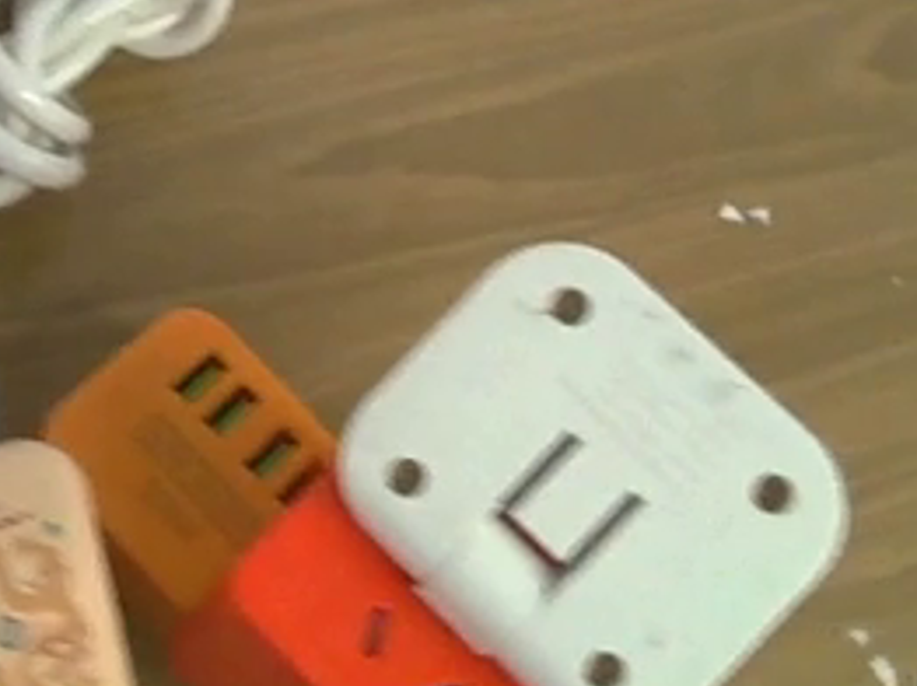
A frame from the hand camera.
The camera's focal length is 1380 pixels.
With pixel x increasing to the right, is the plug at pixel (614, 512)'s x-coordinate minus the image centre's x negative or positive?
positive

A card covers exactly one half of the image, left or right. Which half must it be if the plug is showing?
left

